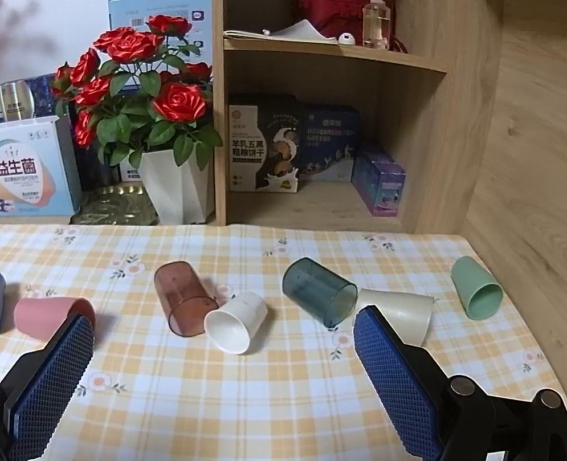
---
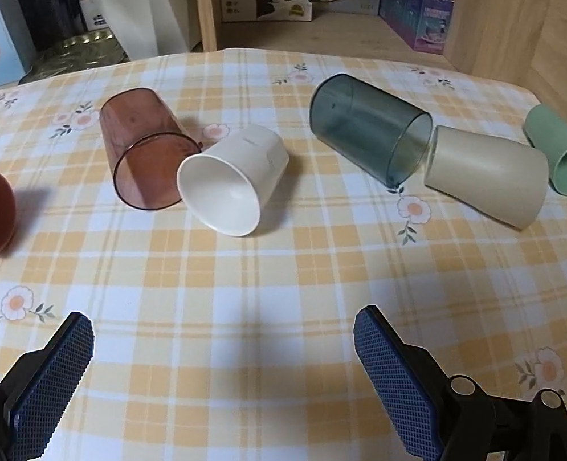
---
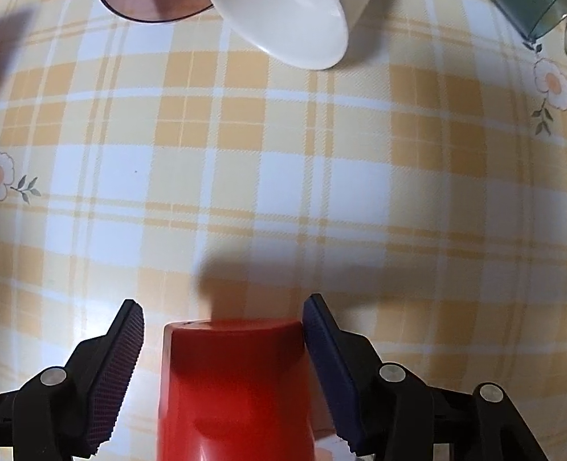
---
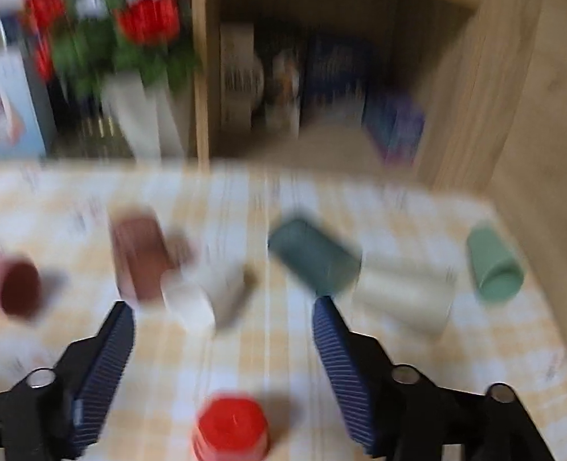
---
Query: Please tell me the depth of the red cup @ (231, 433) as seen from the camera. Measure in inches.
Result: about 8.1 inches
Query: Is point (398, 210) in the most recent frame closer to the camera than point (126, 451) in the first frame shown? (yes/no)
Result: no
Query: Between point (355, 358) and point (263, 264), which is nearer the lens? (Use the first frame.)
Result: point (355, 358)
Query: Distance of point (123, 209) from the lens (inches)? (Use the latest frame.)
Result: about 18.4 inches
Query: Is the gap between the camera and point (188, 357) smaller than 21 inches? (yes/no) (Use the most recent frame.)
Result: yes
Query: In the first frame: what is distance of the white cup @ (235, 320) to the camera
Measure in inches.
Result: about 17.1 inches
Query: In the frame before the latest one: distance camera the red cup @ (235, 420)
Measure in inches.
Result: about 3.6 inches
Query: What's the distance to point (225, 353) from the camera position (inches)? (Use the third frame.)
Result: about 3.8 inches
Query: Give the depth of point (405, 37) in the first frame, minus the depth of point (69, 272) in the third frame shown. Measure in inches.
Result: 21.4 inches
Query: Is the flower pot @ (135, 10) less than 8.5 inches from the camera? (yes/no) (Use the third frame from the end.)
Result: no
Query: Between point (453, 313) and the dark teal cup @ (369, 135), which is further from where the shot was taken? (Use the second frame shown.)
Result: the dark teal cup @ (369, 135)
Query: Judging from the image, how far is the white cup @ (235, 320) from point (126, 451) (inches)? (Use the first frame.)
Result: about 8.3 inches
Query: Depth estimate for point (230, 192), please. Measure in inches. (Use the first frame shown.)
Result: about 34.1 inches
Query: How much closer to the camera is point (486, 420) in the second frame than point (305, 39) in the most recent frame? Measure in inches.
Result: 22.9 inches
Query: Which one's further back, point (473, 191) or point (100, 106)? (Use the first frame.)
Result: point (473, 191)
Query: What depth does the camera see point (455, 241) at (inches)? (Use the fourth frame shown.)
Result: about 19.8 inches
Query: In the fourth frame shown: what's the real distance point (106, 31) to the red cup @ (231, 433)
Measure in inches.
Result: about 18.4 inches
